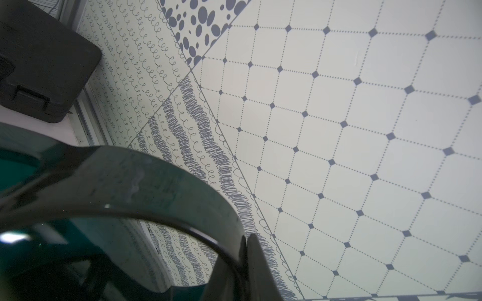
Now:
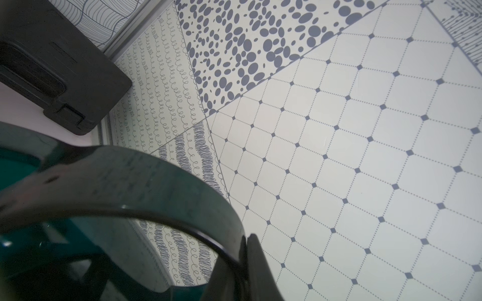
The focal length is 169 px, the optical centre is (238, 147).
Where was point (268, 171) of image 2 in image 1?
[280, 119]
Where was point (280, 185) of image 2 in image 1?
[297, 134]
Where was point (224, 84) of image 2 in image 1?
[204, 17]
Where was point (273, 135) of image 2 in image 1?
[280, 69]
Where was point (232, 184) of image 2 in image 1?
[237, 145]
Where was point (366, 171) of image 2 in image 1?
[423, 88]
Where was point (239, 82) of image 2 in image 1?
[223, 7]
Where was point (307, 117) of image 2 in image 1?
[326, 30]
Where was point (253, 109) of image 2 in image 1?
[248, 40]
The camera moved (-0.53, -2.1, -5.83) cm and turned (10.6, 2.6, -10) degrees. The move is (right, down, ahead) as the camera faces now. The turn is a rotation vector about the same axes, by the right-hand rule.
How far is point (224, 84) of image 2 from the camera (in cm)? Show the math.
In image 1: (204, 17)
Lens distortion: small, but non-square pixels can throw off triangulation
Estimated depth ≈ 33.1 cm
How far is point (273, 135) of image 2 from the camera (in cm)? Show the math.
In image 1: (280, 69)
Lens distortion: small, but non-square pixels can throw off triangulation
Estimated depth ≈ 27.6 cm
